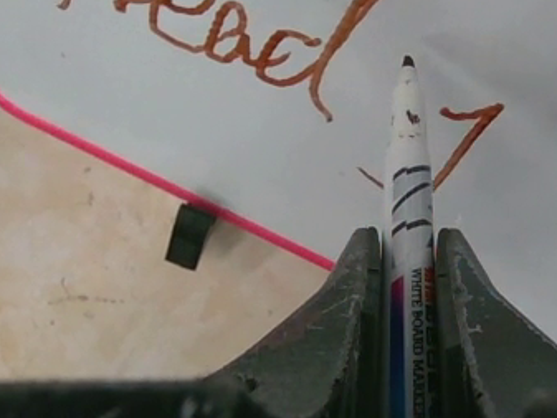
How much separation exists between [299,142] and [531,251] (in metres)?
0.084

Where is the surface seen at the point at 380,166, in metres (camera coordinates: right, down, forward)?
(0.033, -0.014, 0.230)

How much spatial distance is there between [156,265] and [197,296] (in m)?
0.022

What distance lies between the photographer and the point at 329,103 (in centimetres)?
21.9

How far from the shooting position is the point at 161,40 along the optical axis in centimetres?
23.4

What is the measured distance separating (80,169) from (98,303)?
58 millimetres

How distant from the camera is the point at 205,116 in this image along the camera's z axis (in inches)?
9.94

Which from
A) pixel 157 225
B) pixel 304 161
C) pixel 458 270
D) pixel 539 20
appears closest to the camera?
pixel 458 270

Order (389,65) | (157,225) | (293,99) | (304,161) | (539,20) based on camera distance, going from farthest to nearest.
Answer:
(157,225)
(304,161)
(293,99)
(389,65)
(539,20)

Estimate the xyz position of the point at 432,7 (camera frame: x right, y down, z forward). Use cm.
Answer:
(3.8, -5.1, 17.4)

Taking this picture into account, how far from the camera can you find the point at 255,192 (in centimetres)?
27.3

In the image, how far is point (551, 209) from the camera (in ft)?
0.680

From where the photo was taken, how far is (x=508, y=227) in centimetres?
22.3

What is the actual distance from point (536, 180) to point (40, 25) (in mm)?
172

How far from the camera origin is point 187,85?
24.5 cm

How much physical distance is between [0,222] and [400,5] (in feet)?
0.740

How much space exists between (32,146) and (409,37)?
0.665 feet

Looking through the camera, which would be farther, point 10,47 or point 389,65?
point 10,47

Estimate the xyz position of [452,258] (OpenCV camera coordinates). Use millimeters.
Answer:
(29, 8, 117)

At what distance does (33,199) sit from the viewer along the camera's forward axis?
1.101 ft

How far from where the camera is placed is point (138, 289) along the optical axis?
1.088ft

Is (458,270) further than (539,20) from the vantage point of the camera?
No

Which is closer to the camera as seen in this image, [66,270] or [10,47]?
[10,47]
